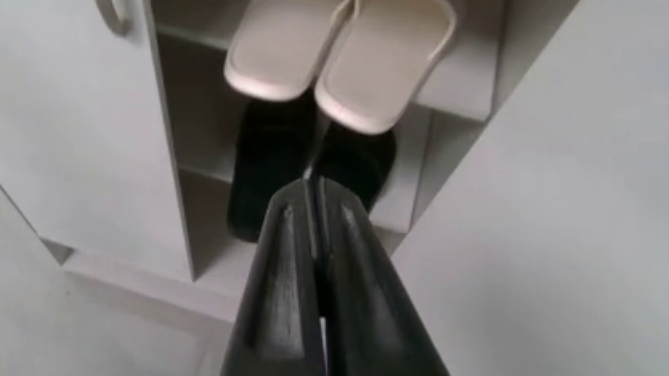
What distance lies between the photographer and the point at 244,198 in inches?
24.40

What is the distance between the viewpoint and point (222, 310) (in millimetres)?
889

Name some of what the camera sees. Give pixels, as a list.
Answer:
- slippers [379,50]

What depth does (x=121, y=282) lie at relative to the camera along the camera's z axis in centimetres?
88.4

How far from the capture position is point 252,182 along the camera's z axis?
0.61 m
